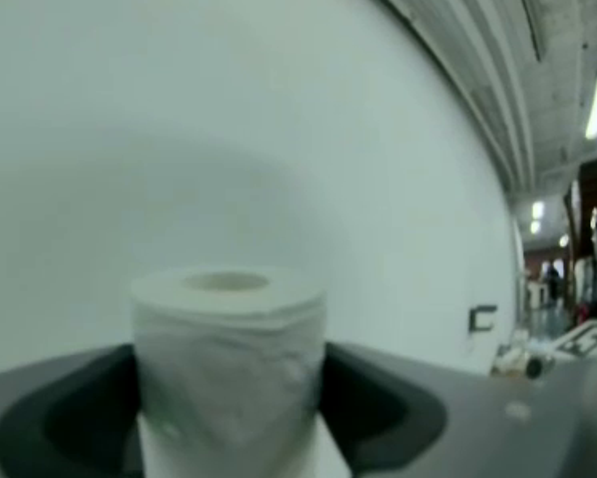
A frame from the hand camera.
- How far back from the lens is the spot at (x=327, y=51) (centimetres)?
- 45.7 centimeters
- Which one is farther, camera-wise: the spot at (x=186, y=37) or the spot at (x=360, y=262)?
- The spot at (x=360, y=262)
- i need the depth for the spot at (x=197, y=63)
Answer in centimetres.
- 24.2 centimeters
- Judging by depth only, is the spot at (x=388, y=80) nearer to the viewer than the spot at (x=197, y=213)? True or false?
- False
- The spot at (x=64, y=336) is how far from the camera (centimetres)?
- 13.1 centimeters
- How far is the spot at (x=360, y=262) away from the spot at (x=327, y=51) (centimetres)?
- 44.3 centimeters
